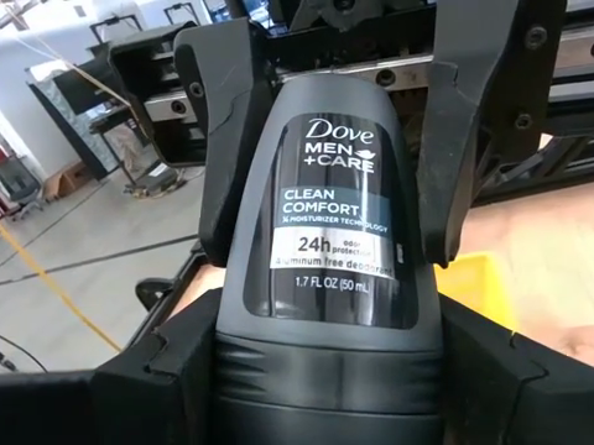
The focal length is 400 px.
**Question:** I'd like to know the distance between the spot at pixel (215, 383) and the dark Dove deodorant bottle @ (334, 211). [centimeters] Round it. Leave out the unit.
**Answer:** 4

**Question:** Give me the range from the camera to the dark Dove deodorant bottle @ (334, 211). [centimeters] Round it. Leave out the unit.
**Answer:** 8

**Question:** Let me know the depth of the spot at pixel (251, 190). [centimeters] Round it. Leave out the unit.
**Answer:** 9

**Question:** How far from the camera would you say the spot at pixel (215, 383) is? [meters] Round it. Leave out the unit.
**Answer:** 0.08

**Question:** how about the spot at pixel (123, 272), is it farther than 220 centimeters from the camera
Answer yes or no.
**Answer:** yes

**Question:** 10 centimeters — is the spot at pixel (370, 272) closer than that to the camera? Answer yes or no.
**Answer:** yes

